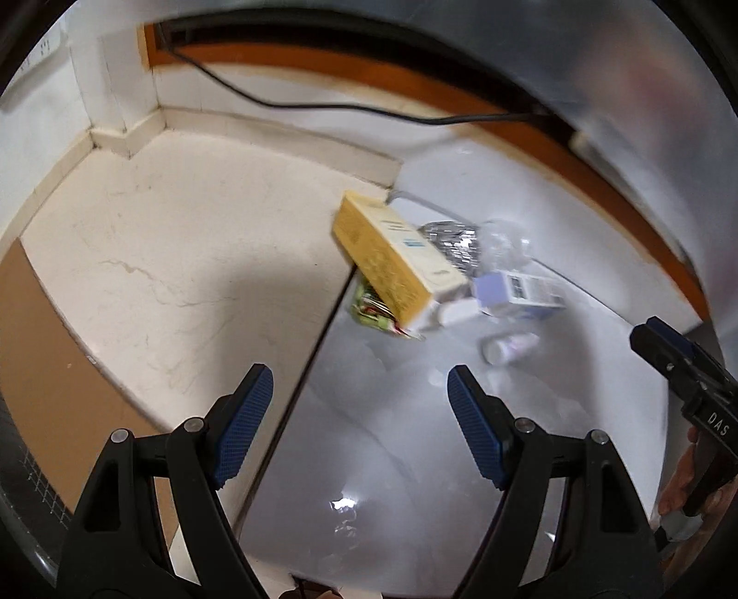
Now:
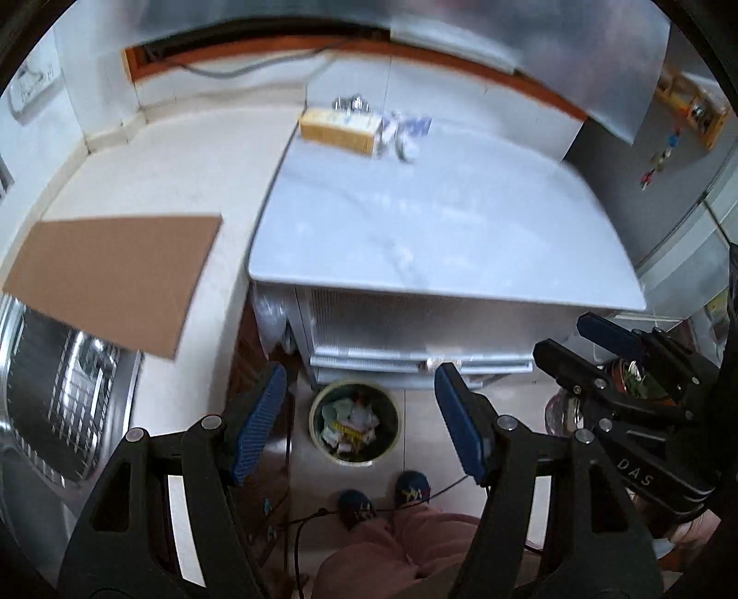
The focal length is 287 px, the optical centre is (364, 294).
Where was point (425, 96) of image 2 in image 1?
[567, 244]
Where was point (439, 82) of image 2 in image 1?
[595, 234]
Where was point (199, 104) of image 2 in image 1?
[231, 128]
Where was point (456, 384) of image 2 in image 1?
on the gripper
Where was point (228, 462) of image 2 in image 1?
on the gripper
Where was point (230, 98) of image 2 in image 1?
[276, 136]
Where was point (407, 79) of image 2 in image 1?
[557, 212]
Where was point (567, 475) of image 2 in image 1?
on the gripper
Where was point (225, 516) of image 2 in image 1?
on the gripper
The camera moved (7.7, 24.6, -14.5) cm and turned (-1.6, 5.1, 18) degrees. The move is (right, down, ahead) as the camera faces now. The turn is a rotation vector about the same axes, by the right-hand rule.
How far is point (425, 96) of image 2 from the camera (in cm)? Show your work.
Match in image 1: (567, 244)
Lens distortion: too large to triangulate
Estimated depth ≈ 45.6 cm
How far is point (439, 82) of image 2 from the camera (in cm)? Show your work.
Match in image 1: (595, 234)
Lens distortion: too large to triangulate
Estimated depth ≈ 42.5 cm
